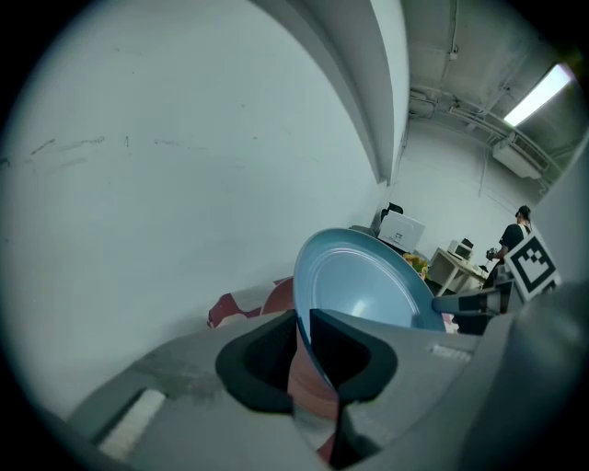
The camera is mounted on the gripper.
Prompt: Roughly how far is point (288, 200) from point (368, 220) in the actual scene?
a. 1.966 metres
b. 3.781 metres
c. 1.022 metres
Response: a.

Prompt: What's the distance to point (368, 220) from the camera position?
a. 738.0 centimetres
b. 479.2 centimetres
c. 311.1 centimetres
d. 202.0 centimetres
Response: d.

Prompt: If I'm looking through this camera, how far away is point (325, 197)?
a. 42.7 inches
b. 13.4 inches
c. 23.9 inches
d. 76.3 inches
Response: c.

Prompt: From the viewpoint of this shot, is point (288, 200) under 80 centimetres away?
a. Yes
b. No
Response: a.

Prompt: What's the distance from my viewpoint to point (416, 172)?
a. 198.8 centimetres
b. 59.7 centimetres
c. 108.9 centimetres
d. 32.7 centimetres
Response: a.

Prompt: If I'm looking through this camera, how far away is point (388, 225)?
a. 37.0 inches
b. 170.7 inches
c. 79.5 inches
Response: a.

